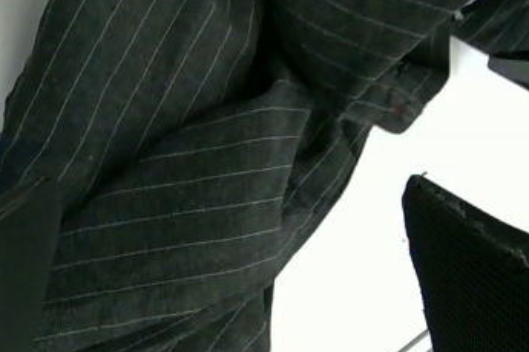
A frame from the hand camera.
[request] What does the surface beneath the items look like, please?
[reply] A plain, bright white surface
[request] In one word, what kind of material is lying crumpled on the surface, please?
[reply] Fabric
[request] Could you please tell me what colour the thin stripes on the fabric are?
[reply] White or light grey
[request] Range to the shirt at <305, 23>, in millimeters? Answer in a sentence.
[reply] The shirt at <305, 23> appears at a camera distance of 247 mm.
